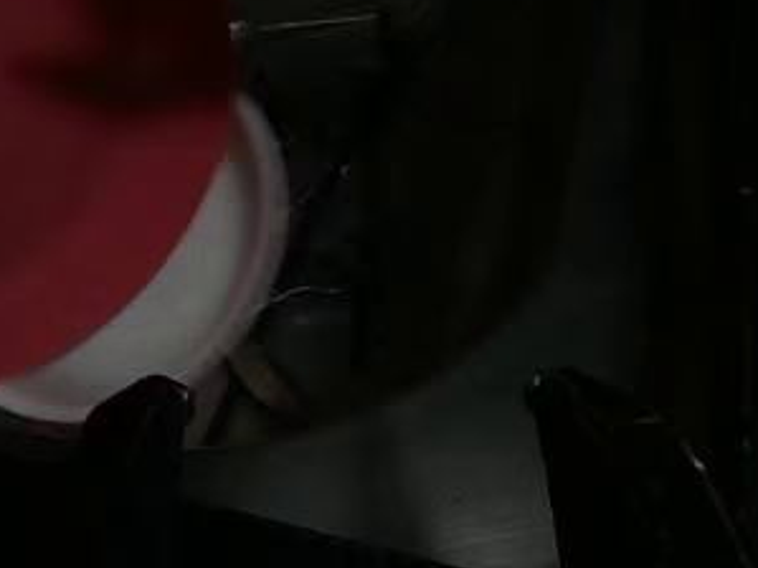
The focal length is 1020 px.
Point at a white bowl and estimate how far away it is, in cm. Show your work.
Pixel: (204, 297)
Edges: (61, 422), (283, 171)
Apparent size = √((283 − 61)² + (422 − 171)²) = 335 px
Physical size ≈ 11.3 cm
Depth = focal length × physical size / apparent size = 1020 × 11.3 / 335 = 34.4 cm
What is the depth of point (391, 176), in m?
0.40
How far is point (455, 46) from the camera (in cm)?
44.4
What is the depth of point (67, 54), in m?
0.32
